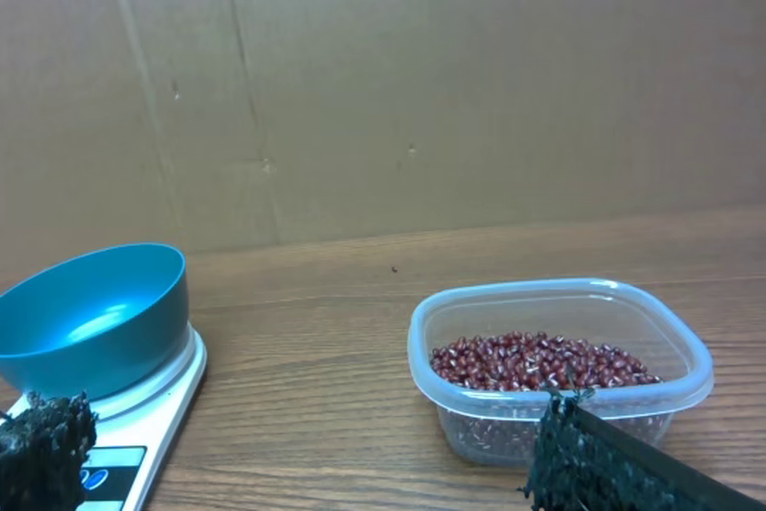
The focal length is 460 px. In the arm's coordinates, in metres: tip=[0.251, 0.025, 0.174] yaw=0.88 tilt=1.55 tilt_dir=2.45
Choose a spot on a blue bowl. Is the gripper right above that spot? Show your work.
Blue bowl: pixel (40, 327)
Where the gripper would land: below the image
Gap right in the image ~ -0.272 m
Gap up in the image ~ 0.267 m
Image right, in the arm's axes = (cos(yaw), sin(yaw)) = (cos(0.88), sin(0.88)) = (0.637, 0.771)
Image up, in the arm's axes = (-sin(yaw), cos(yaw)) = (-0.771, 0.637)
Move = gap right * image right + gap up * image up = -0.272 * (0.637, 0.771) + 0.267 * (-0.771, 0.637) = (-0.379, -0.040) m
Goal = tip + move = (0.251, 0.025) + (-0.379, -0.040) = (-0.128, -0.015) m
Distance to move = sqrt((-0.379)**2 + (-0.040)**2) = 0.381 m
Lined up (within 0.02 m)? 0.381 >= 0.02, so no
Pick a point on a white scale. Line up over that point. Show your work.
White scale: pixel (141, 412)
Where the gripper would land: below the image
Gap right in the image ~ -0.162 m
Gap up in the image ~ 0.188 m
Image right, in the arm's axes = (cos(yaw), sin(yaw)) = (cos(0.88), sin(0.88)) = (0.637, 0.771)
Image up, in the arm's axes = (-sin(yaw), cos(yaw)) = (-0.771, 0.637)
Move = gap right * image right + gap up * image up = -0.162 * (0.637, 0.771) + 0.188 * (-0.771, 0.637) = (-0.248, -0.005) m
Goal = tip + move = (0.251, 0.025) + (-0.248, -0.005) = (0.003, 0.020) m
Distance to move = sqrt((-0.248)**2 + (-0.005)**2) = 0.248 m
Lined up before the move (within 0.02 m)? 0.248 >= 0.02, so no
